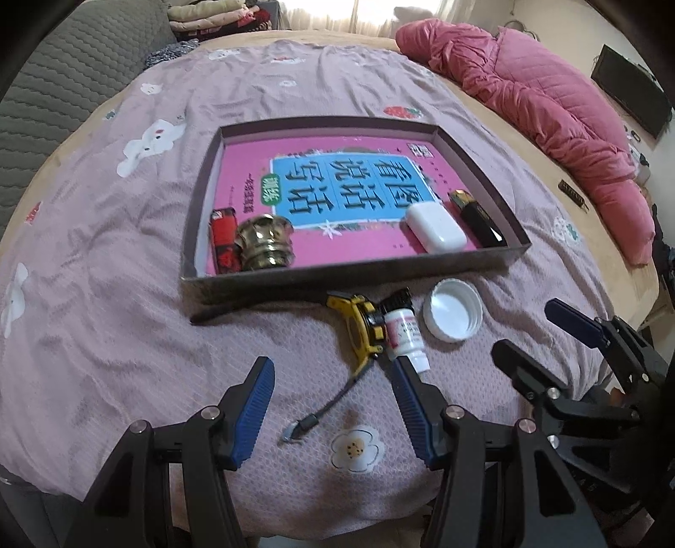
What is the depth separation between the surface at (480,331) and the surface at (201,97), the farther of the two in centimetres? 14.0
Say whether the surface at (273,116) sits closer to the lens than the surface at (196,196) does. No
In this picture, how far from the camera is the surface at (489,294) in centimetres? 21.0
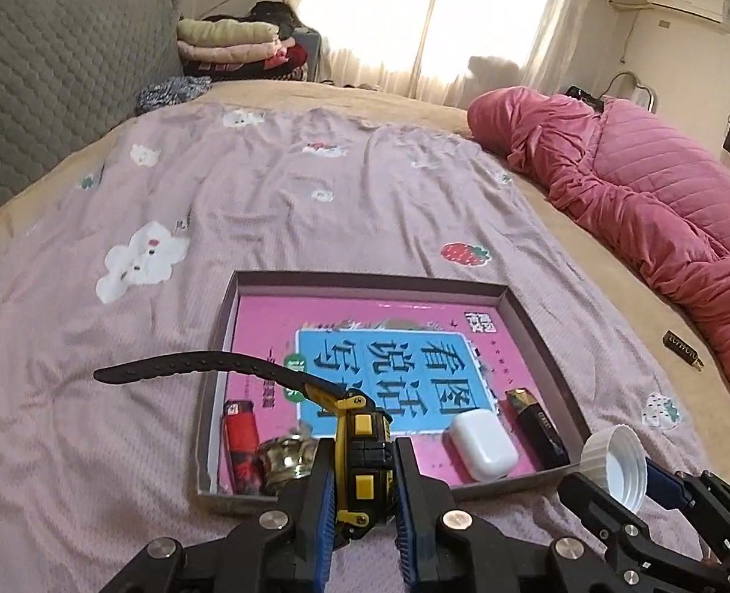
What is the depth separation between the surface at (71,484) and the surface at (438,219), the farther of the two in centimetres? 39.6
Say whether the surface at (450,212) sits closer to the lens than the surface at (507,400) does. No
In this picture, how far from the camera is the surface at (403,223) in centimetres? 53.1
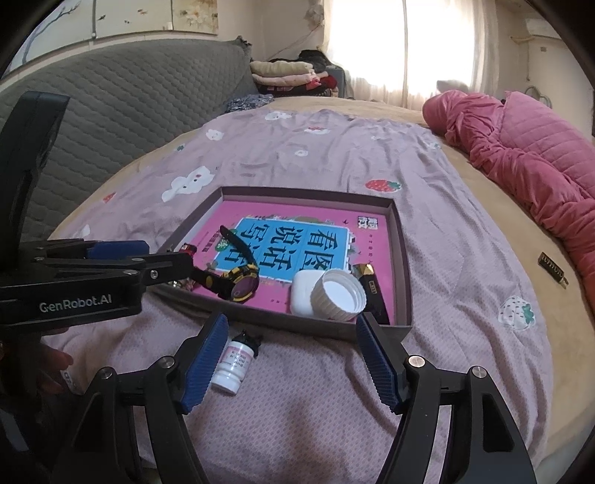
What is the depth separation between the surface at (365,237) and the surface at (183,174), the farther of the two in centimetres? 19.2
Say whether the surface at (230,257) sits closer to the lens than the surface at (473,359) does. No
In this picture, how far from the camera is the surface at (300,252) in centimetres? 29.3
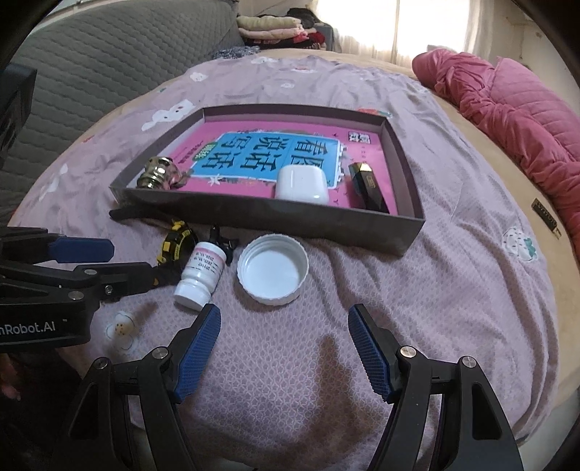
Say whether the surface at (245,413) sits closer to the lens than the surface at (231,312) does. Yes
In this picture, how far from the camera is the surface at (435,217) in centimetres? 18.3
